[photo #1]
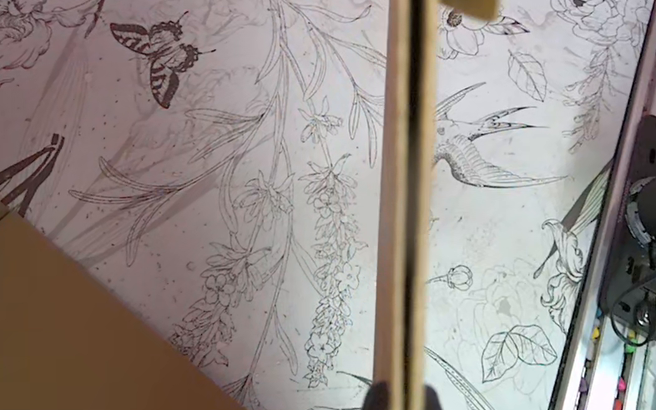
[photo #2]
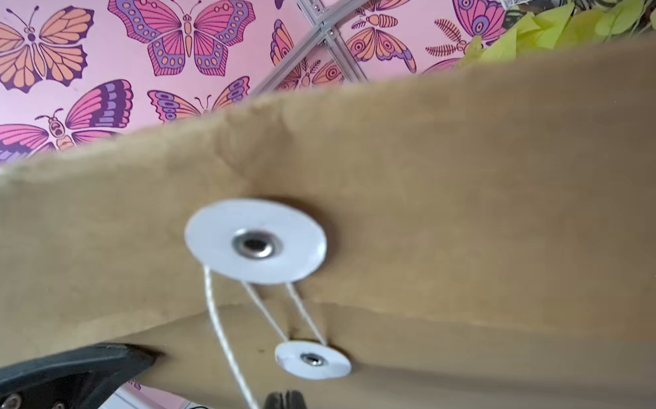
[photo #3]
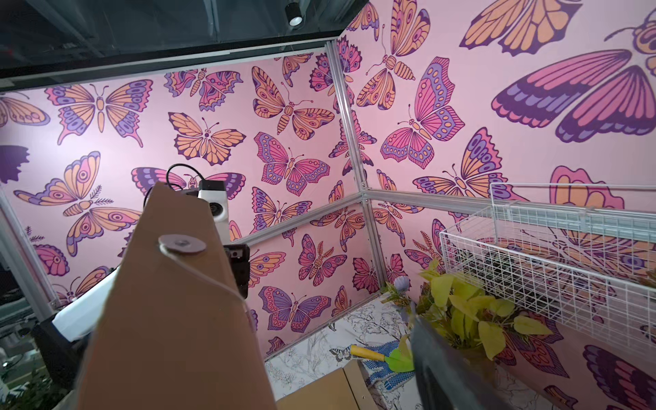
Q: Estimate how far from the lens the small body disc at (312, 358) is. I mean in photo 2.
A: From the lens, the small body disc at (312, 358) is about 10.6 cm away.
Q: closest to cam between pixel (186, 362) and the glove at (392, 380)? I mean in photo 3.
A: Between pixel (186, 362) and the glove at (392, 380), the one closer to the camera is pixel (186, 362).
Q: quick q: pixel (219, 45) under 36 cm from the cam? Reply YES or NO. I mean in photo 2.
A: NO
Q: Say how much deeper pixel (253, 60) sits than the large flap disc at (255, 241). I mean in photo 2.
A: Seen from the camera, pixel (253, 60) lies further off than the large flap disc at (255, 241) by about 72.8 cm.
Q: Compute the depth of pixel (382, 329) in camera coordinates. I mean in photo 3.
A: Pixel (382, 329) appears at a camera distance of 78.1 cm.
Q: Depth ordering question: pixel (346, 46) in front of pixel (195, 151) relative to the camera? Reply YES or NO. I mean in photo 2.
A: NO
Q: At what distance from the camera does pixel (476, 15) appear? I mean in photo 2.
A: The range from the camera to pixel (476, 15) is 61.0 cm.
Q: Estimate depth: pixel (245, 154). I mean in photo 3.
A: In camera coordinates, pixel (245, 154) has a depth of 79.8 cm.
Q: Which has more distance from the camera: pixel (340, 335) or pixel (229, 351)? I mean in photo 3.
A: Of pixel (229, 351) and pixel (340, 335), the one farther from the camera is pixel (340, 335).
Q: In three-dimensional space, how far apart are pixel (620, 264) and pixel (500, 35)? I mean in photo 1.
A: Going straight from pixel (620, 264) to pixel (500, 35) covers 23.7 cm.
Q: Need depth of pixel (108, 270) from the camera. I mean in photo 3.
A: Along the camera's viewing axis, pixel (108, 270) is 68.0 cm out.
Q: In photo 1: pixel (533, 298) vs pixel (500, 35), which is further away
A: In terms of distance to the camera, between pixel (533, 298) and pixel (500, 35) the larger belongs to pixel (500, 35).
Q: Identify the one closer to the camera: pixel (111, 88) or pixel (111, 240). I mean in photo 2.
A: Pixel (111, 88) and pixel (111, 240) differ in depth, and the closer of them is pixel (111, 240).
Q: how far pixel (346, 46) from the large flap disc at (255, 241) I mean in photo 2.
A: The real-world distance between pixel (346, 46) and the large flap disc at (255, 241) is approximately 89.3 cm.
